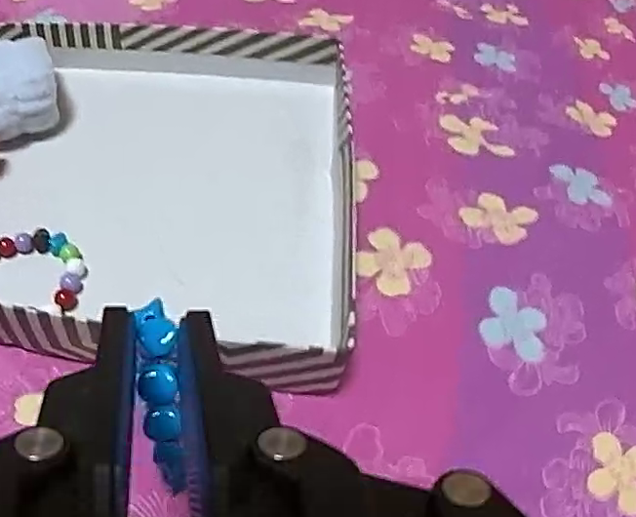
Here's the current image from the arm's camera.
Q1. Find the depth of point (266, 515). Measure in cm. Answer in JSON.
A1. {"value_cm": 7.6}

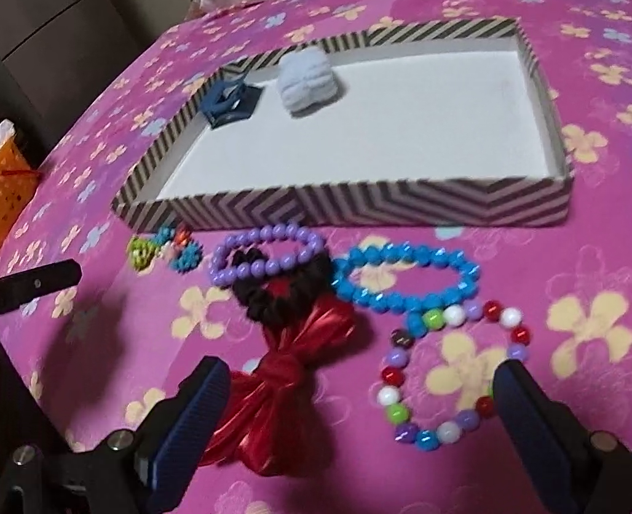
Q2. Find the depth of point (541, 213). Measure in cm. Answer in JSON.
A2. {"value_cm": 16.5}

